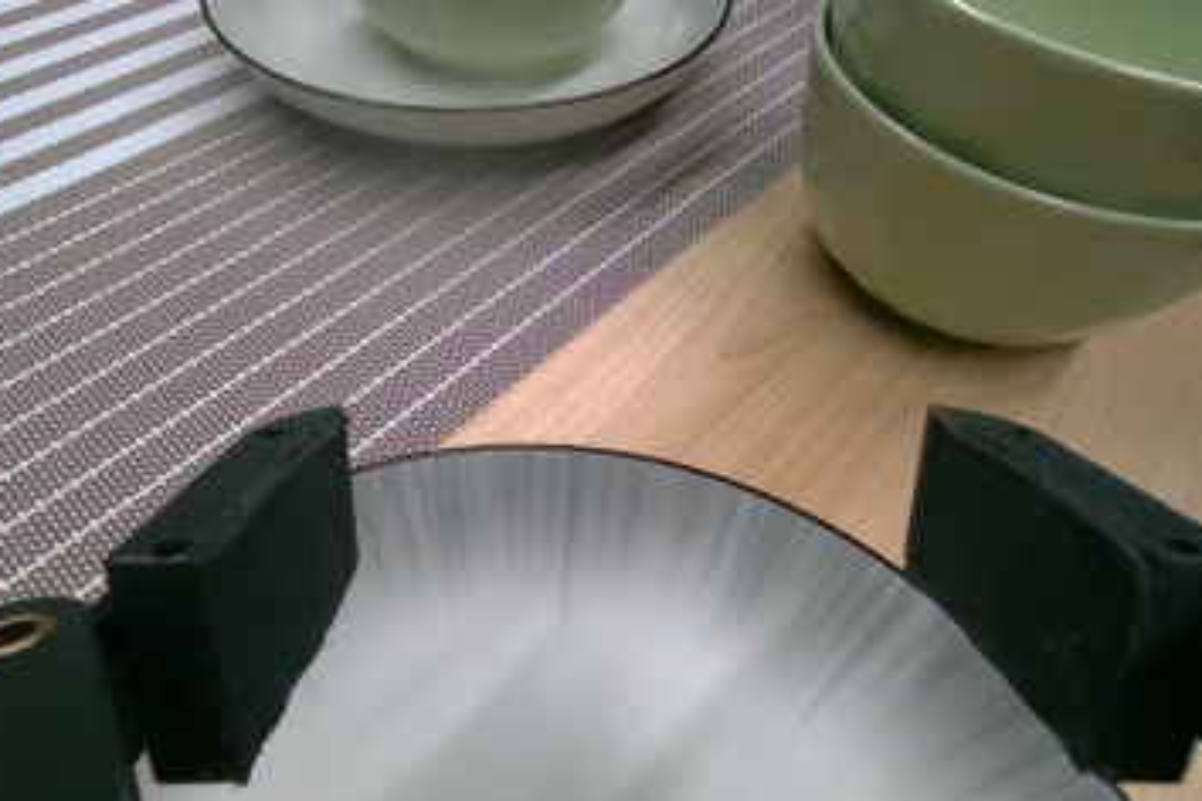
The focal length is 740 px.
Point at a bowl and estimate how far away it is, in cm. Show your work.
Location: (1013, 266)
Opposite edges: (803, 141), (1173, 301)
Size in the image = sqrt((1173 - 803)^2 + (301 - 141)^2) = 403 px
Physical size: about 10.2 cm
Depth = focal length * physical size / size in the image = 740 * 10.2 / 403 = 18.7 cm
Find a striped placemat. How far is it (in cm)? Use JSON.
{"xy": [157, 263], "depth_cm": 22.3}
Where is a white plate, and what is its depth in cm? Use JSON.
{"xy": [327, 62], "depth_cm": 27.4}
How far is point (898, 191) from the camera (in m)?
0.185
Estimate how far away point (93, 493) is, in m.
0.169
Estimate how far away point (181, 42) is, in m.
0.305
